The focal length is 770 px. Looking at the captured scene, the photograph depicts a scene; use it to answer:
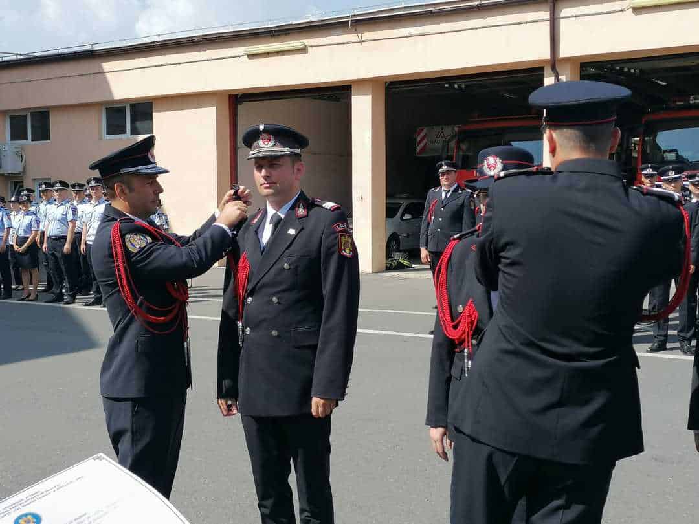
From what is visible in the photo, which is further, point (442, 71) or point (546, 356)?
point (442, 71)

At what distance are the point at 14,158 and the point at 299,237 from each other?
2039 centimetres

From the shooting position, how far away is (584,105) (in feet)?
7.39

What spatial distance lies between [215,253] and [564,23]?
42.1 ft

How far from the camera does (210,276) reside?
1711cm

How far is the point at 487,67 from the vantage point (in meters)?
15.7

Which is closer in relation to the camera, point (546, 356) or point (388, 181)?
point (546, 356)

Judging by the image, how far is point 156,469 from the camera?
338cm

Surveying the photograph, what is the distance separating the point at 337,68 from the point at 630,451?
15295mm

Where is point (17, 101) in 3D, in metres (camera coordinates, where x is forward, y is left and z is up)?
(21.52, 9.28, 4.48)

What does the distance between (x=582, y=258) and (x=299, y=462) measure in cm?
165

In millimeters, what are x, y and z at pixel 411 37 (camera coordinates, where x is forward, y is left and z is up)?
(15977, -1282, 4666)

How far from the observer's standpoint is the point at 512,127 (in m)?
18.6

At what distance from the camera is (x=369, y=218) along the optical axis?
16984 mm

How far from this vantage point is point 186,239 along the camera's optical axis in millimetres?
3945

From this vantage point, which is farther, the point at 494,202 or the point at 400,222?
the point at 400,222

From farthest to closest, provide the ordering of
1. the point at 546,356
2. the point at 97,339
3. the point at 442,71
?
the point at 442,71
the point at 97,339
the point at 546,356

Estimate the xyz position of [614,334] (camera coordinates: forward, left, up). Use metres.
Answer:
(2.25, -0.77, -0.21)

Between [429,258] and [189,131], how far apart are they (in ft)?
33.8

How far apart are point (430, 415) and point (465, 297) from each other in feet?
1.59

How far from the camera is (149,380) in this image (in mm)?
3395

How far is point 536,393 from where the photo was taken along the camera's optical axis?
7.45 ft

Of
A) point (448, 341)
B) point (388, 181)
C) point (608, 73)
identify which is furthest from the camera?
point (388, 181)
